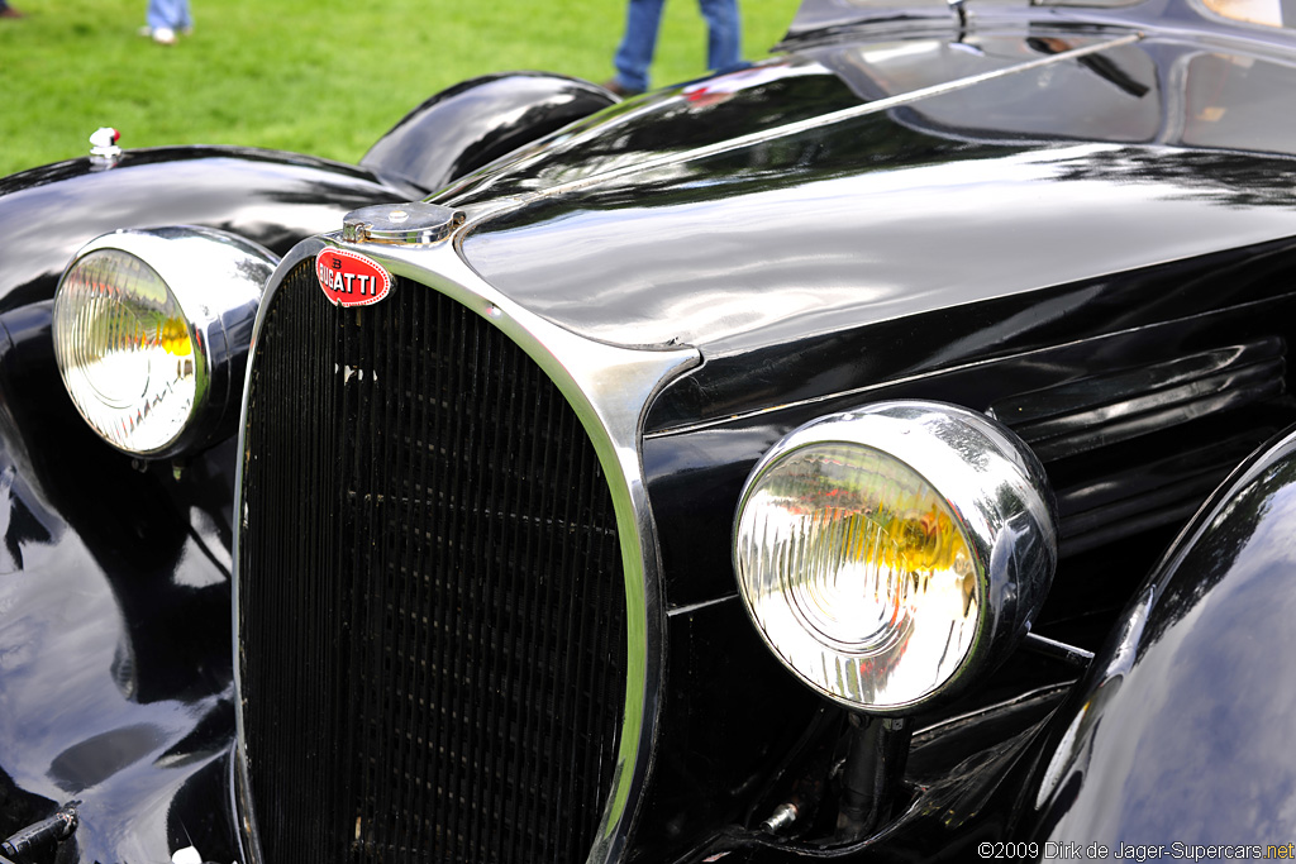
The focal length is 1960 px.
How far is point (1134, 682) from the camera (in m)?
1.622
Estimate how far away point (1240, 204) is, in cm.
215.6
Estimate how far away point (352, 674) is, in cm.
204.9
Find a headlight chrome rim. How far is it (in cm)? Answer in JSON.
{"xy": [976, 518], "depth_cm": 162.2}
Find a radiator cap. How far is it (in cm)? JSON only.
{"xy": [400, 224], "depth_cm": 189.8}
